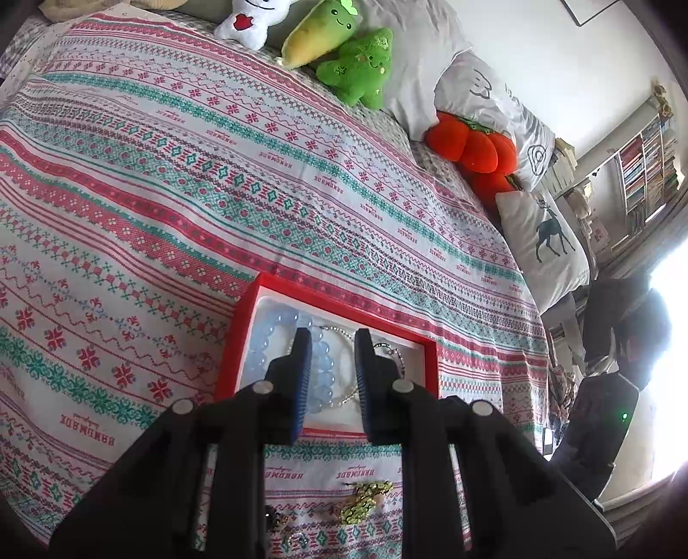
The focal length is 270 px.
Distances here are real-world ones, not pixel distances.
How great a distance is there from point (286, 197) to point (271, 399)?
0.689ft

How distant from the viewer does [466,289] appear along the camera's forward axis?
0.418 m

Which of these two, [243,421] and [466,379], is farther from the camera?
[466,379]

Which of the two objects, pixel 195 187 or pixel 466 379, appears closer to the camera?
pixel 195 187

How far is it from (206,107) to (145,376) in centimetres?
28.8

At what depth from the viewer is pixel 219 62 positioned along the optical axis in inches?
9.90

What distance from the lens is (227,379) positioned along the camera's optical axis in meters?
0.137

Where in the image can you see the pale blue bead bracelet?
[275,339]

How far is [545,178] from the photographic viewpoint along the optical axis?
0.830 meters

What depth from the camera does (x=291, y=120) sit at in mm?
300

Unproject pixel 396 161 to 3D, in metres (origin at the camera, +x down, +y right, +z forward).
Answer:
(-0.178, 0.105, 0.398)

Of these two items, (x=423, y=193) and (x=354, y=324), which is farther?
(x=423, y=193)

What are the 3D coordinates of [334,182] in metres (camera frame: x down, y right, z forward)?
(-0.106, 0.003, 0.308)

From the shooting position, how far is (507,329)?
1.402ft

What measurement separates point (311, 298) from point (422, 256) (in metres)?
0.248

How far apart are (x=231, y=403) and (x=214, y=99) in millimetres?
327

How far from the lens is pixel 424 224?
39.1 cm

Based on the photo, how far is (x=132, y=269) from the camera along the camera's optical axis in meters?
0.148
